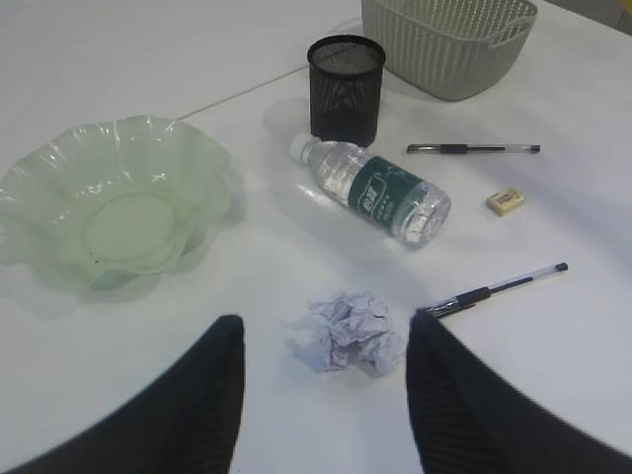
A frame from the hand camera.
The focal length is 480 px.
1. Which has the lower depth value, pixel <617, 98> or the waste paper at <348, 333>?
the waste paper at <348, 333>
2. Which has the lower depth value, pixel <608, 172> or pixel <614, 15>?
pixel <608, 172>
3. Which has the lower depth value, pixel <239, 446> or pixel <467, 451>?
pixel <467, 451>
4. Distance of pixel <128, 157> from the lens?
51.3 centimetres
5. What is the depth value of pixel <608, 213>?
49.6 centimetres
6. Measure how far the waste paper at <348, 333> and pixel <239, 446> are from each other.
11.2 centimetres
